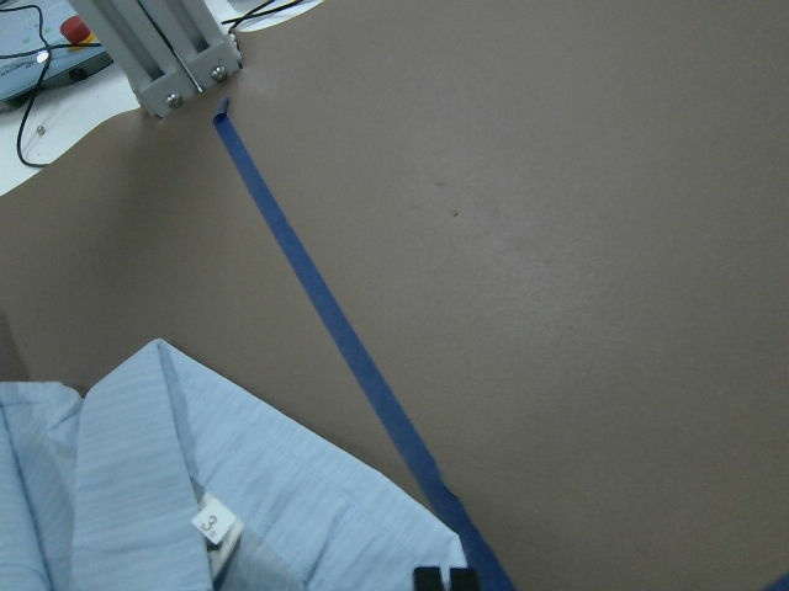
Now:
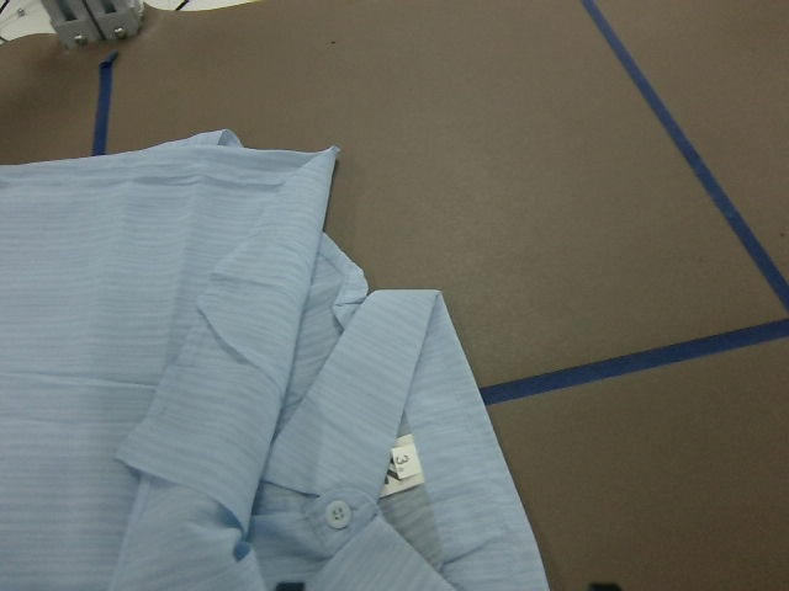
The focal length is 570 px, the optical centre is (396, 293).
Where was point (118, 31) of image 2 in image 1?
[217, 72]
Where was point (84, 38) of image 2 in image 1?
[178, 97]
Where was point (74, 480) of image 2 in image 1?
out of view
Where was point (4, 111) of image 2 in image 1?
[119, 221]
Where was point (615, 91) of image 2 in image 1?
out of view
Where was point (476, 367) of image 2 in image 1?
out of view
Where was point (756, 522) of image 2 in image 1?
out of view
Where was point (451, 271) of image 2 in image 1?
out of view
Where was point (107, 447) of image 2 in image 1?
out of view
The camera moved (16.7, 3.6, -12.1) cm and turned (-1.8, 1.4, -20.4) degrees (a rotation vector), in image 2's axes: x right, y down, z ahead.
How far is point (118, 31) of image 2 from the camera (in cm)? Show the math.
Same point in image 1: (217, 72)
Lens distortion: small
Corrected for the turn = (217, 72) rotated by (1.8, -1.4, 20.4) degrees = (293, -2)
Disparity in x = 293 - 118 = 175 px
Pixels from centre = 293 - 396 = -103 px
Depth = (focal length · move right - pixels from centre · move ahead) / disparity = (570 · 16.7 - (-103) · (-12.1)) / 175 = (9519 - 1246.3) / 175 = 8272.7 / 175 = 47.3 cm
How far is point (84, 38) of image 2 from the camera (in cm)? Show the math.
Same point in image 1: (178, 97)
Lens distortion: small
Corrected for the turn = (178, 97) rotated by (1.8, -1.4, 20.4) degrees = (246, 7)
Disparity in x = 246 - 84 = 162 px
Pixels from centre = 246 - 396 = -150 px
Depth = (focal length · move right - pixels from centre · move ahead) / disparity = (570 · 16.7 - (-150) · (-12.1)) / 162 = (9519 - 1815) / 162 = 7704 / 162 = 47.6 cm
